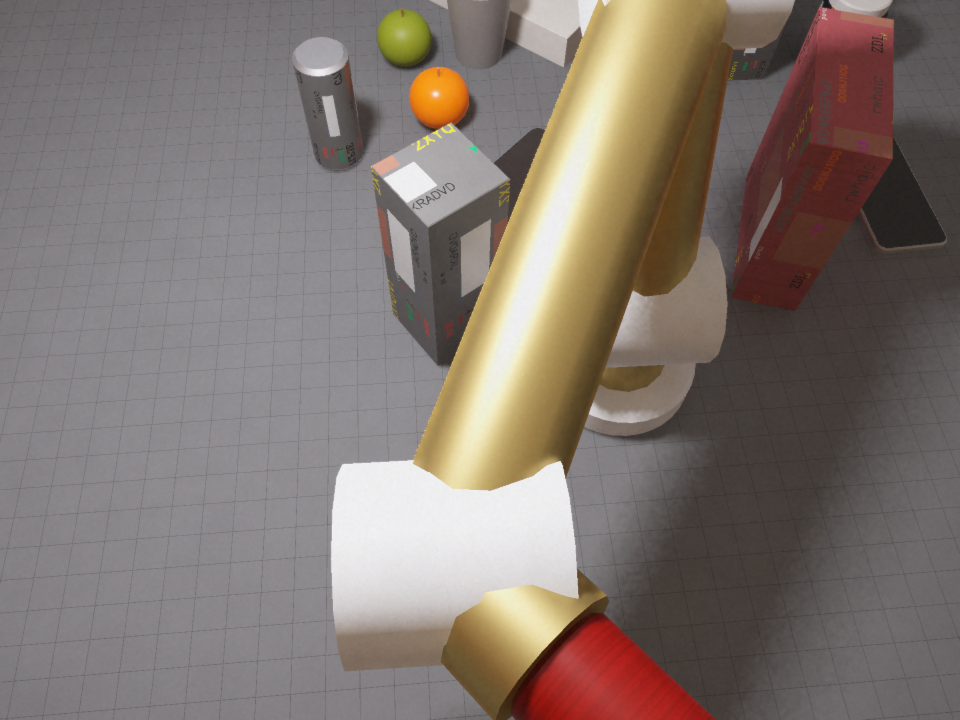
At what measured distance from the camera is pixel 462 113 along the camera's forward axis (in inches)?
34.37

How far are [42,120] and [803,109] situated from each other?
792 millimetres

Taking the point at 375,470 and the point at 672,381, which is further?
the point at 672,381

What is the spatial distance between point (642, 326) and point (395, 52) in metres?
0.496

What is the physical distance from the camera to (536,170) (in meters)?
0.441

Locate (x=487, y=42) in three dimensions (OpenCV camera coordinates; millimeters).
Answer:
(8, -359, 911)

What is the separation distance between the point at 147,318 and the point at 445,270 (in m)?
0.325

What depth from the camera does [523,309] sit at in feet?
1.327

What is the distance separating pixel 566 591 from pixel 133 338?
1.816 feet

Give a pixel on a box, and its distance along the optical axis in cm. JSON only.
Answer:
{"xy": [817, 157], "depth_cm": 61.9}

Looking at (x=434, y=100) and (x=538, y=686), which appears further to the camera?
(x=434, y=100)

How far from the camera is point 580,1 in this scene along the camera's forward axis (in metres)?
0.534

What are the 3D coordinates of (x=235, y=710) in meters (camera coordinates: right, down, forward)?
(-0.183, 0.262, 0.602)

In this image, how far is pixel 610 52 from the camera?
0.441 m

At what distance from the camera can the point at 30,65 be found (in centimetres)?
94.3

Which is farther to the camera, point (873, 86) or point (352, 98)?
point (352, 98)

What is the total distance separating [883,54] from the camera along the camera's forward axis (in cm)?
65.9

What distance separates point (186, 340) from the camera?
761 mm
